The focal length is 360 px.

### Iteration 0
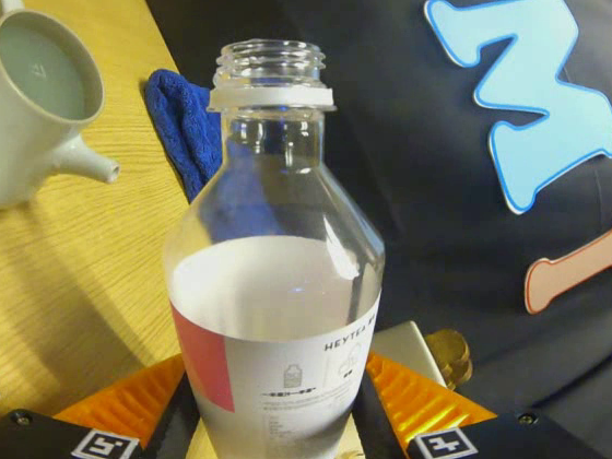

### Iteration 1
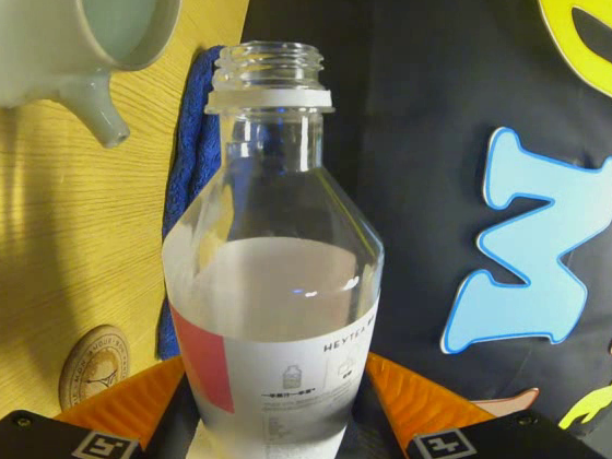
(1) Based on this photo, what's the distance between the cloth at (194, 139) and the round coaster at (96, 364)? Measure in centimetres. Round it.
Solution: roughly 22 centimeters
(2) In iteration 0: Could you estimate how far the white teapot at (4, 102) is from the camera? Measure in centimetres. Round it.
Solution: roughly 7 centimeters
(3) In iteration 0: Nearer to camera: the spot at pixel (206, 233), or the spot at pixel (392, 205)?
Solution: the spot at pixel (206, 233)
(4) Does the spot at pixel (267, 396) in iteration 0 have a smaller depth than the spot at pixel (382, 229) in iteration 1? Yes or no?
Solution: yes
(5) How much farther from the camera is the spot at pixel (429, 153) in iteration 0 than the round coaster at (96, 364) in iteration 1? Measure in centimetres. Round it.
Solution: 23 centimeters
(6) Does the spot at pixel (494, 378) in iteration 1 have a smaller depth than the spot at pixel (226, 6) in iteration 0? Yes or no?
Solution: no
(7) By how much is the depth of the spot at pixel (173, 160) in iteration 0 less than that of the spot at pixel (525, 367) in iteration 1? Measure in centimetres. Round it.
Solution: 18 centimeters
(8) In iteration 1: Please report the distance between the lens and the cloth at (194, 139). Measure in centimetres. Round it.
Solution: roughly 28 centimeters
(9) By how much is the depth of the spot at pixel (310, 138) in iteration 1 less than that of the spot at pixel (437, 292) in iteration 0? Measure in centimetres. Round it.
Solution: 41 centimeters
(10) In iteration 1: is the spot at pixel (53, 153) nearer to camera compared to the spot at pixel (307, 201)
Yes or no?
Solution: no
